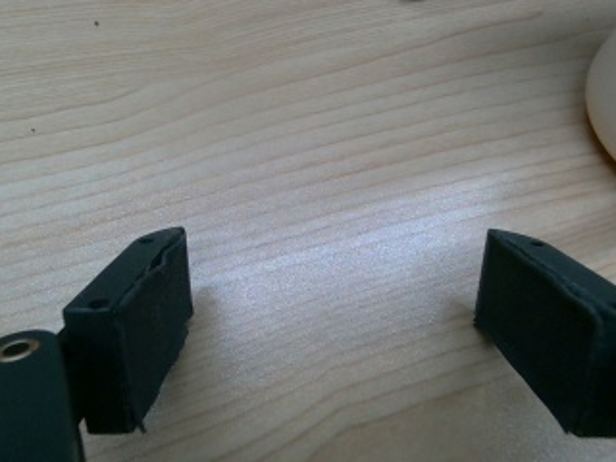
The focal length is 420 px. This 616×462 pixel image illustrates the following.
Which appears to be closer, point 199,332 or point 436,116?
point 199,332

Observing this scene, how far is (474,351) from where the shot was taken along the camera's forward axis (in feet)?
0.334

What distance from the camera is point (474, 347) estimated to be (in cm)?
10.2

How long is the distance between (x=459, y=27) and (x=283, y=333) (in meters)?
0.136

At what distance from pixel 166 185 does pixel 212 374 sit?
0.188 ft

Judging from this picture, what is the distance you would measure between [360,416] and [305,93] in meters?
0.102

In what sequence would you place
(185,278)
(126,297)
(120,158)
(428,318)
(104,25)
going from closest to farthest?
(126,297) → (185,278) → (428,318) → (120,158) → (104,25)

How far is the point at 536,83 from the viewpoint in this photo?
148 millimetres

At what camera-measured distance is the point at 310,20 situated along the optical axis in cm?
16.3

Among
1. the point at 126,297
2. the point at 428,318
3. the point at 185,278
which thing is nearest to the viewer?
the point at 126,297

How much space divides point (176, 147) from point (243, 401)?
0.259ft

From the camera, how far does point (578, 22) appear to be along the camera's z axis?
0.166m

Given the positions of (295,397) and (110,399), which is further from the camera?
(295,397)

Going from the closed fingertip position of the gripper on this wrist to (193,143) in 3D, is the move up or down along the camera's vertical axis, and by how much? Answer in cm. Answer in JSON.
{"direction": "up", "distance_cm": 3.5}

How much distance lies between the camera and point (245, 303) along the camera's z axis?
4.18 inches

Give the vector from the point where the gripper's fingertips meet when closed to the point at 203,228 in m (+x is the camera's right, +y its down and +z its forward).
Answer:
(-0.035, -0.008, 0.002)

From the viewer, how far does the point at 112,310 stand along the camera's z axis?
0.195 feet

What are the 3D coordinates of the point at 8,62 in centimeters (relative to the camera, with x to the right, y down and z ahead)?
(-10.9, -6.1, 14.7)

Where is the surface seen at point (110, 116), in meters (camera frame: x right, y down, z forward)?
(-0.065, -0.038, 0.135)

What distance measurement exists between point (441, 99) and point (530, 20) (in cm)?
6.1

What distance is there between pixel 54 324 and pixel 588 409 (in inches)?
4.43

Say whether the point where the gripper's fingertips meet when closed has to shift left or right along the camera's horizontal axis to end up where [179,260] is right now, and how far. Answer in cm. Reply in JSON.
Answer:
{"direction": "left", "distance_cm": 3.1}

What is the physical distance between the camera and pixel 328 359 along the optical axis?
0.328 feet

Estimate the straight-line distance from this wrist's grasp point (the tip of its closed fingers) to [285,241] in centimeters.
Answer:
1.3

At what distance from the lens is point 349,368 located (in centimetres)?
9.9

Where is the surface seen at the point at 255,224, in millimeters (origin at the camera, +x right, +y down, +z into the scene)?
(-15, -2, 117)

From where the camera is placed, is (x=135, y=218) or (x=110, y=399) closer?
(x=110, y=399)
